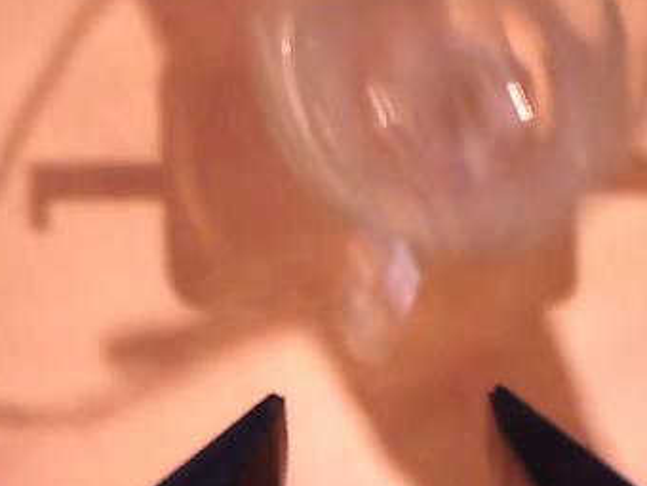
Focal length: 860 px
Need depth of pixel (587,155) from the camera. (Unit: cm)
24.1 centimetres

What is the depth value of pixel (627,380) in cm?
24.2 centimetres

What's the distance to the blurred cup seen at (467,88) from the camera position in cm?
24.5 centimetres

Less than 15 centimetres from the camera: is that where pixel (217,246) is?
No

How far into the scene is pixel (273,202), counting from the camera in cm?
25.6 centimetres

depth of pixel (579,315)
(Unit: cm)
24.3 centimetres

